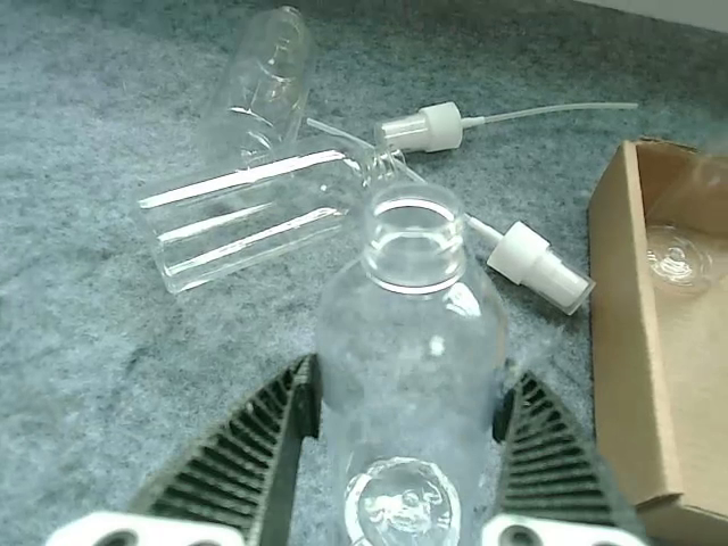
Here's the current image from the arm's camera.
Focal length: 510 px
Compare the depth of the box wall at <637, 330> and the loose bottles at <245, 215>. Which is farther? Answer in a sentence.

The loose bottles sits farther back.

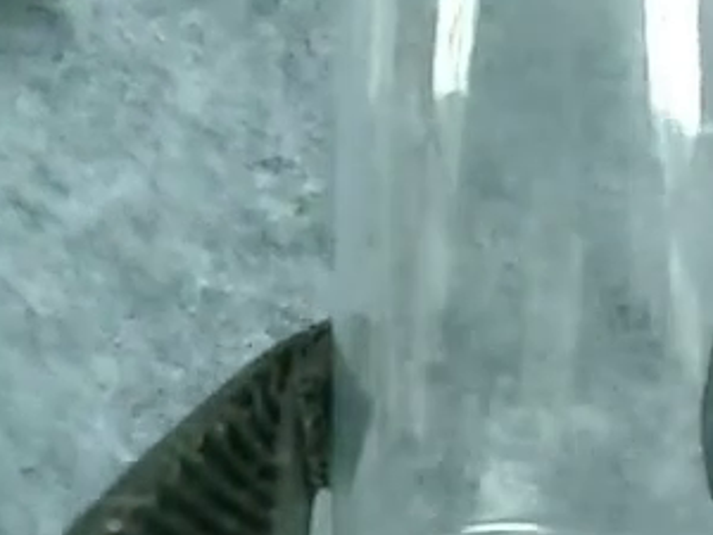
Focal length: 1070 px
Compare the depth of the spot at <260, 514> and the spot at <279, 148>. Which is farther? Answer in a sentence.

The spot at <279, 148> sits farther back.

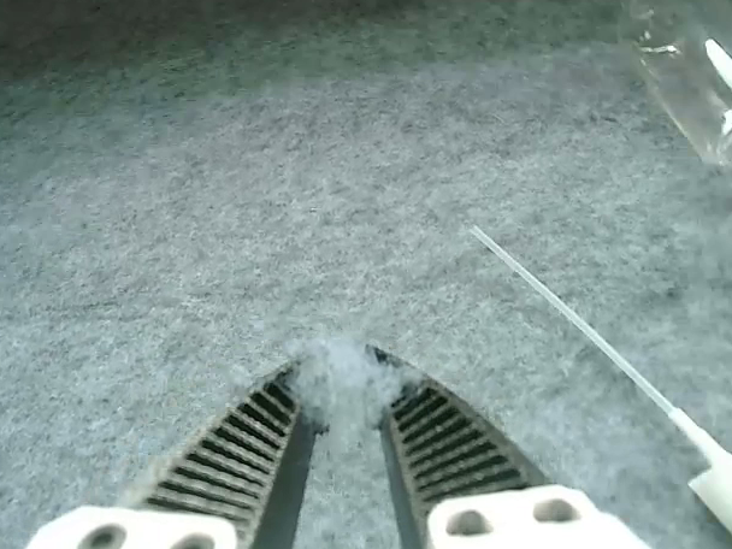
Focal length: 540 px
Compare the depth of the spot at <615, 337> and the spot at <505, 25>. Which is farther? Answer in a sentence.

The spot at <505, 25> sits farther back.

